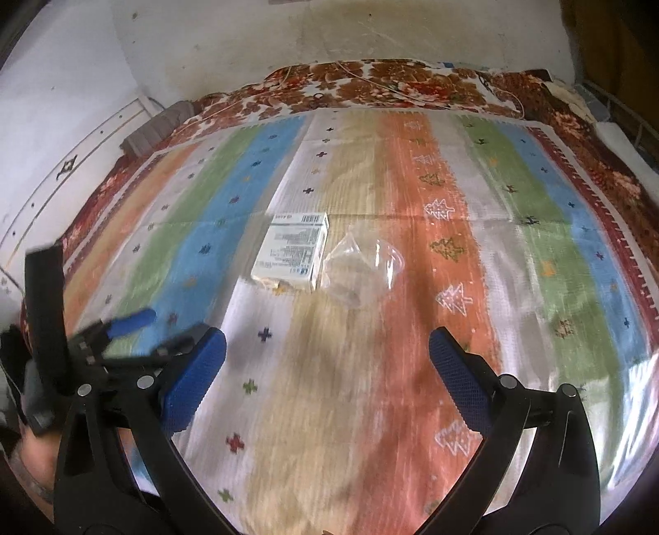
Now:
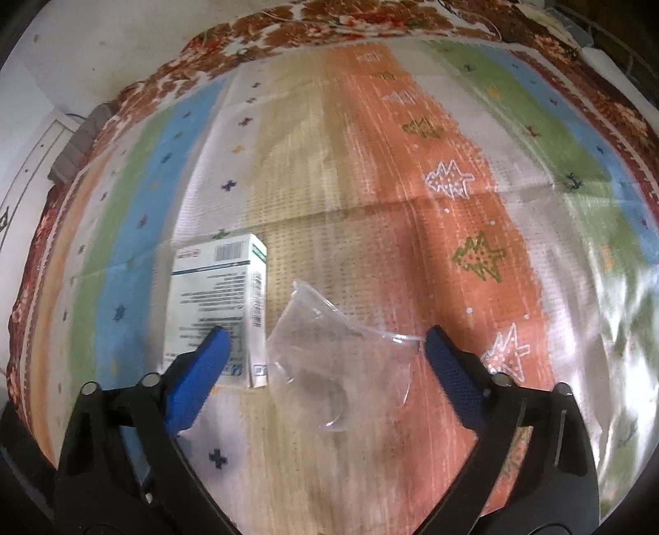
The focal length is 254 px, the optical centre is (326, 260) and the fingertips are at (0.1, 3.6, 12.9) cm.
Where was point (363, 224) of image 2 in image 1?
[384, 223]
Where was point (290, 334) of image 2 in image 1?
[336, 261]
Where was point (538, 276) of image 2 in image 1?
[484, 265]
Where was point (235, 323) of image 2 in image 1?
[307, 253]
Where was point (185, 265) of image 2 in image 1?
[281, 221]
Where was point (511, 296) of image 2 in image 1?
[462, 270]
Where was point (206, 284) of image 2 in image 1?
[294, 232]
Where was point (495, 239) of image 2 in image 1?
[458, 242]
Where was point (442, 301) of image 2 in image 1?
[419, 263]
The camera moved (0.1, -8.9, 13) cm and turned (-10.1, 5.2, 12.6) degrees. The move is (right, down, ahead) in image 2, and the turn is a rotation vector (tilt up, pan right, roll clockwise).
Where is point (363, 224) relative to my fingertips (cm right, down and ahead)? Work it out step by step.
Same point in image 1: (384, 223)
Lens distortion: small
Corrected for the turn = (384, 223) rotated by (10.1, -5.2, -12.6) degrees = (348, 167)
Disparity in y = 167 − 224 = -57 px
Pixels from centre = 167 − 260 = -93 px
Depth = (focal length × move down − pixels from centre × move ahead) / disparity = (254 × (-8.9) − (-93) × 13) / (-57) = (-2260.6 − (-1209)) / (-57) = -1051.6 / (-57) = 18.4 cm
Right of the camera = (x − centre x) × depth / focal length = (363 − 326) × 18.4 / 254 = 2.7 cm
Down from the camera = (y − centre y) × depth / focal length = (224 − 260) × 18.4 / 254 = -2.6 cm
Offset = (right, down, depth) − fingertips = (2.7, -2.6, 18.4) − (0.1, 3.6, 12.9) = (2.6, -6.2, 5.5) cm
If I closed now, would that point be between the fingertips? no
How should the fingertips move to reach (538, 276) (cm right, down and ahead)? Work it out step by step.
Same point in image 1: (484, 265)
Lens distortion: too large to triangulate
Estimated depth ≈ 13.1 cm
Right of the camera ≈ 14.8 cm
Down from the camera ≈ 1.1 cm
Offset = (right, down, depth) − fingertips = (14.8, 1.1, 13.1) − (0.1, 3.6, 12.9) = (14.7, -2.5, 0.2) cm
If I closed now, would that point be between the fingertips? no
